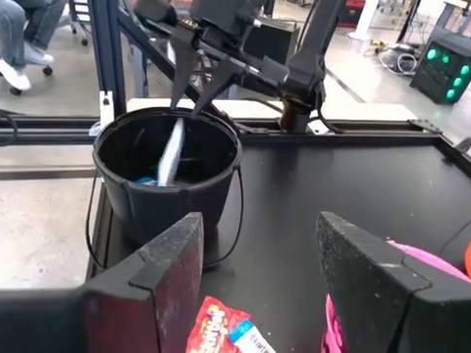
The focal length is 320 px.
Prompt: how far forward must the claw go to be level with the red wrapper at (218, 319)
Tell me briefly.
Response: The red wrapper at (218, 319) is 0.180 m ahead.

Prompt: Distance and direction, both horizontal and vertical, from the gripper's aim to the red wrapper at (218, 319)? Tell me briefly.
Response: Go 0.026 m left and 0.221 m down.

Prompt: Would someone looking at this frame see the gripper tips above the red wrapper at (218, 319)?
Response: Yes.

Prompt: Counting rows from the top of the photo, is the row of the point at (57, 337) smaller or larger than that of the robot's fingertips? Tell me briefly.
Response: The row number is larger for the point at (57, 337).

